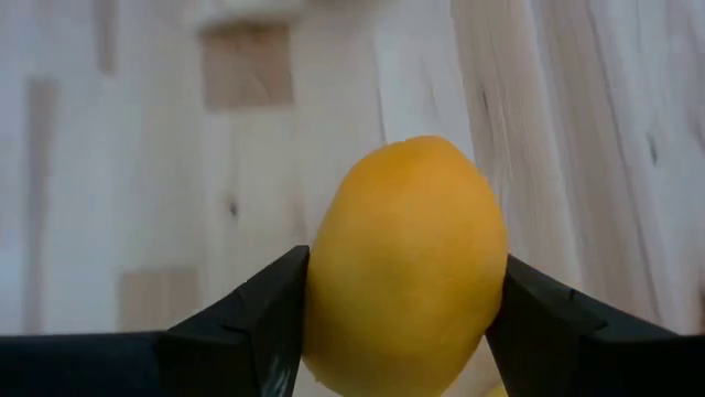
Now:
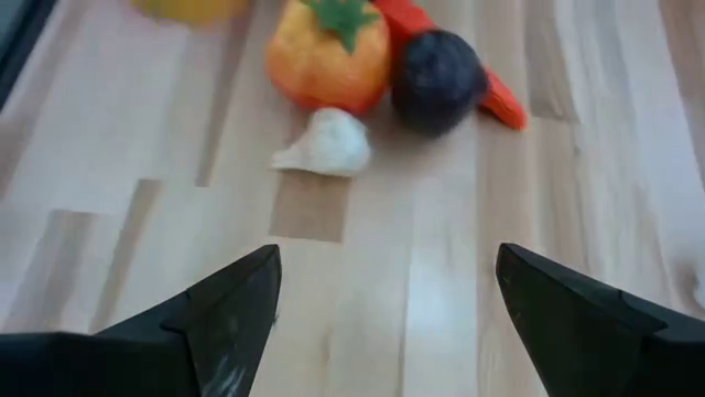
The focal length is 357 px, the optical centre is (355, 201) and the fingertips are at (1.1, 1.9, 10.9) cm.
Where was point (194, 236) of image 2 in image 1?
[115, 132]
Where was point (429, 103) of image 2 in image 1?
out of view
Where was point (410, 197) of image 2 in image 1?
[368, 32]
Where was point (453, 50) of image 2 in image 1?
out of view
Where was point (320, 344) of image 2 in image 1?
[294, 221]
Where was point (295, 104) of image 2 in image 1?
out of view
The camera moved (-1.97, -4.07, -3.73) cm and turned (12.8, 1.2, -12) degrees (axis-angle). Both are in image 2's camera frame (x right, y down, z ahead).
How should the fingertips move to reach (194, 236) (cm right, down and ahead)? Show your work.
Same point in image 1: (115, 132)
Lens distortion: small
Without the rotation = (115, 132) rotated by (-12.8, -1.2, 12) degrees = (123, 164)
Parallax in y = 164 - 236 = -72 px
Pixels from centre = 164 - 201 = -37 px
Depth = (focal length · move down - pixels from centre · move ahead) / parallax = (357 · (-4.07) - (-37) · (-3.73)) / (-72) = (-1452.99 - 138.01) / (-72) = -1591 / (-72) = 22.1 cm
Right of the camera = (x - centre x) · depth / focal length = (194 - 355) · 22.1 / 357 = -10.0 cm
Down from the camera = (y - centre y) · depth / focal length = (236 - 201) · 22.1 / 357 = 2.2 cm
Offset = (right, down, depth) - fingertips = (-10.0, 2.2, 22.1) - (1.1, 1.9, 10.9) = (-11.1, 0.3, 11.2) cm
Would the fingertips close on that exact spot? no
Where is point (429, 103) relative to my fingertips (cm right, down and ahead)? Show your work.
Same point in image 1: out of view, so can't triangulate
Depth by eye ≈ 20.8 cm
Right of the camera = (x - centre x) · depth / focal length = (429 - 355) · 20.8 / 357 = 4.3 cm
Down from the camera = (y - centre y) · depth / focal length = (103 - 201) · 20.8 / 357 = -5.7 cm
Offset = (right, down, depth) - fingertips = (4.3, -5.7, 20.8) - (1.1, 1.9, 10.9) = (3.2, -7.6, 9.9) cm
Would the fingertips close on that exact spot? no
